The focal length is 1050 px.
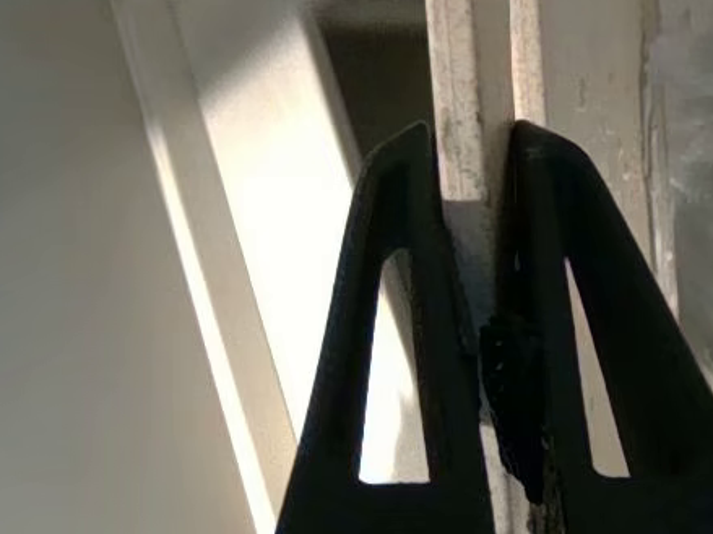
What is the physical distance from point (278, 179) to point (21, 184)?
191mm

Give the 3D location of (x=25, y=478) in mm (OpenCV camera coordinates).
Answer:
(-228, 144, 736)

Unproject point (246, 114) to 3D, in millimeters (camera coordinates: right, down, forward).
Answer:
(-88, -122, 828)

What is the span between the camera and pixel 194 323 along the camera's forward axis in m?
0.830

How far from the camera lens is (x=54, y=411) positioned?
75.7cm

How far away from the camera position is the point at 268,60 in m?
0.792

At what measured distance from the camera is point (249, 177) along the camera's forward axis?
2.742 feet

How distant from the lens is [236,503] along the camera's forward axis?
815mm

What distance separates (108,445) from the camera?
0.773 metres

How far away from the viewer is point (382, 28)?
29.95 inches

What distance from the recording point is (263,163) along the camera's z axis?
817 millimetres

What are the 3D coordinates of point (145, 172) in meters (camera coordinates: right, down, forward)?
(-0.169, -0.076, 0.837)

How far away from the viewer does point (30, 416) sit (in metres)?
0.747
